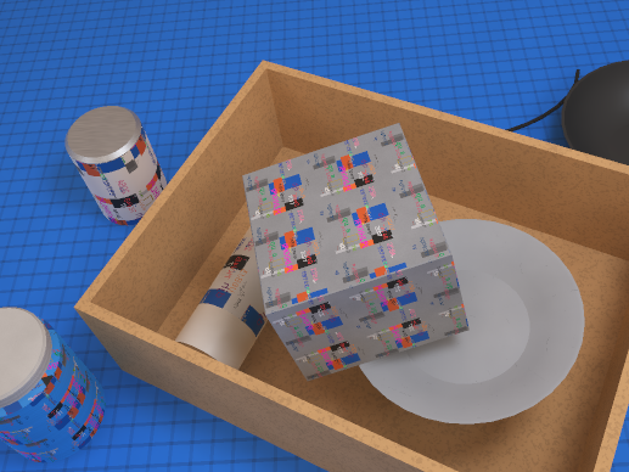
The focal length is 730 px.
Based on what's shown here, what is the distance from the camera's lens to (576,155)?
24.08 inches

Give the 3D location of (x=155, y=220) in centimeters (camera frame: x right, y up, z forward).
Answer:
(-13.5, 1.3, 62.7)

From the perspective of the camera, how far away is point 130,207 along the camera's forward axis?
743 mm

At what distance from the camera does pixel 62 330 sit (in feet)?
2.334

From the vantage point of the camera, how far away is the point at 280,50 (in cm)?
90.0

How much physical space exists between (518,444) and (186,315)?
0.318 m

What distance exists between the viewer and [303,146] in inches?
31.04

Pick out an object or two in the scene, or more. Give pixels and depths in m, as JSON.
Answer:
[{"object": "box", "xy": [352, 254], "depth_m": 0.488}, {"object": "plate", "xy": [503, 336], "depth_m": 0.561}, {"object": "can", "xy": [116, 162], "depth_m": 0.688}]

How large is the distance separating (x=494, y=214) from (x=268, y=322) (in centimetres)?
24.6

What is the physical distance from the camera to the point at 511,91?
82.1 cm

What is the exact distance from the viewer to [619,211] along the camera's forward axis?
2.081 feet

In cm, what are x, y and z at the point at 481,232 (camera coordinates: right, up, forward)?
(13.7, 0.3, 60.3)

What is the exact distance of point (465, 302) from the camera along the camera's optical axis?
1.921 feet

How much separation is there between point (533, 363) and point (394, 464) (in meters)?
0.127
